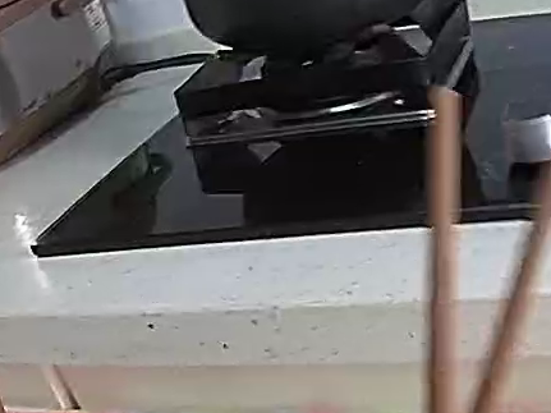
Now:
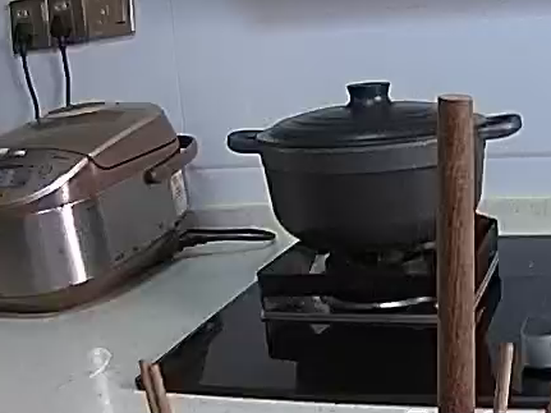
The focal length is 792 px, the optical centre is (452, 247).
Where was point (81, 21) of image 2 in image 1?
out of view
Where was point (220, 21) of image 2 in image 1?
out of view
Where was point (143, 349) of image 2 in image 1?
[51, 207]
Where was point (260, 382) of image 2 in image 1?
[176, 225]
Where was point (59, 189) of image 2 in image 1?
out of view
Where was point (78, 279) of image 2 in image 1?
out of view
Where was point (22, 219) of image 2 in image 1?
out of view
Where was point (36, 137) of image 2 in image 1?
out of view
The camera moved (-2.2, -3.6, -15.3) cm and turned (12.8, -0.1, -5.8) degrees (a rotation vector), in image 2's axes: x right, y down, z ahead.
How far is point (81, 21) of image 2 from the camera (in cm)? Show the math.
Same point in image 1: out of view, so can't triangulate
Estimated depth ≈ 112.1 cm
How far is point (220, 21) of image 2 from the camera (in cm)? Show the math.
Same point in image 1: out of view, so can't triangulate
Estimated depth ≈ 108.7 cm
